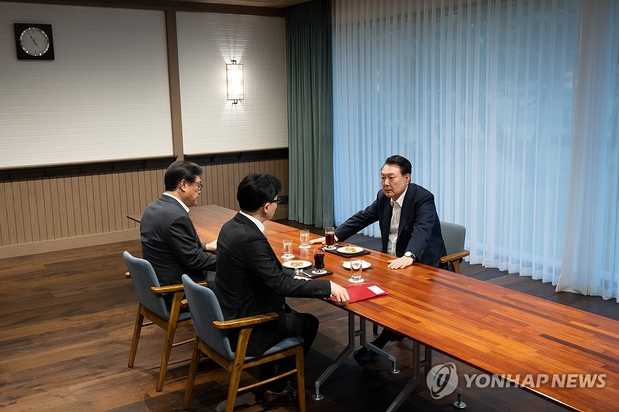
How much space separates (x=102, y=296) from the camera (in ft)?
18.0

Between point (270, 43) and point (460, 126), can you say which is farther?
point (270, 43)

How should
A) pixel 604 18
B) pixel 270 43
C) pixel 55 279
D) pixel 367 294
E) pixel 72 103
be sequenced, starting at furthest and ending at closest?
pixel 270 43
pixel 72 103
pixel 55 279
pixel 604 18
pixel 367 294

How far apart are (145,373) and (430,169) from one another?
3871 mm

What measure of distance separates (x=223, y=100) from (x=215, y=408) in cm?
546

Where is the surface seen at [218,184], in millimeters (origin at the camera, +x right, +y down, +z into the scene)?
(-1248, -290, 8320)

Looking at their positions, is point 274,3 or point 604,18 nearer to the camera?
point 604,18

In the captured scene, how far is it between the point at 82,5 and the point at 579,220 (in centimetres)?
585

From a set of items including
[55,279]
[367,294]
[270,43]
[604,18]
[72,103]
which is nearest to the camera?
[367,294]

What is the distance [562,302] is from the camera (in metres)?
4.96

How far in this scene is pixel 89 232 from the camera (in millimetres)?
7422

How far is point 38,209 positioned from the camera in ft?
23.2

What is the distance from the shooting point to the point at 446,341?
97.3 inches

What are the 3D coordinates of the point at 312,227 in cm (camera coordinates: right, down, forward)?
(4, 29, 826)

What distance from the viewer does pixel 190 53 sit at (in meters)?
7.87

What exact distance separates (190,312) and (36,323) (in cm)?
223

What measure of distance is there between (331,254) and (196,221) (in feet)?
5.55

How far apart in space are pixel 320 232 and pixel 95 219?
2.79 meters

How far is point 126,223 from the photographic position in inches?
301

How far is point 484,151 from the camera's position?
6000 mm

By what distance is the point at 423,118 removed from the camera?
6.55m

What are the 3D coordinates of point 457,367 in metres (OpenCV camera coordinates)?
(0.94, 1.03, 3.85)

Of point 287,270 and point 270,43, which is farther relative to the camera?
point 270,43
